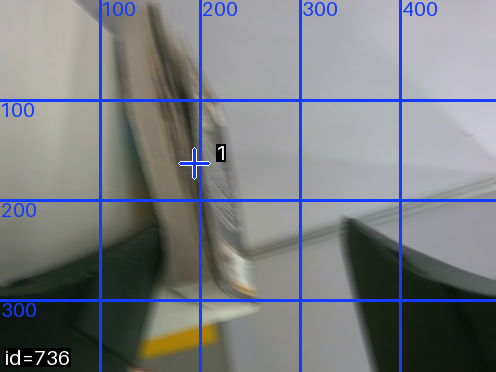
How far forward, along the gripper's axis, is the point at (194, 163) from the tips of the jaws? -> Roughly 3.1 cm.
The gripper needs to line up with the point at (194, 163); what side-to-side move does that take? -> From here, 3.1 cm to the left.
